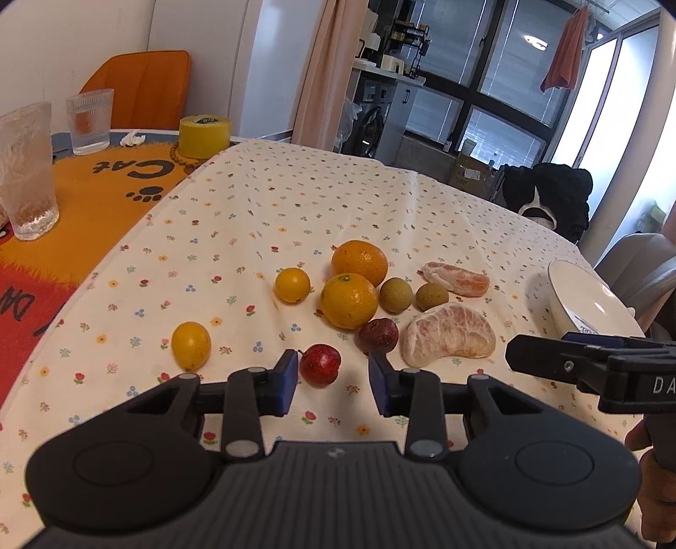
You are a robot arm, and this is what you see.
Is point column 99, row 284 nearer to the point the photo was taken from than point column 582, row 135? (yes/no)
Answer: Yes.
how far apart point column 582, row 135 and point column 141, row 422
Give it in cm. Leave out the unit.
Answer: 240.6
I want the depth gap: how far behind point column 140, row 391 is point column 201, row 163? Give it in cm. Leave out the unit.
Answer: 23.5
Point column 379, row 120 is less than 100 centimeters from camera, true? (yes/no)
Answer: No.
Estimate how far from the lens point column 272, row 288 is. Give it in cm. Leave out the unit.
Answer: 22.4
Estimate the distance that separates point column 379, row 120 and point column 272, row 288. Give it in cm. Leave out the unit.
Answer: 193.7
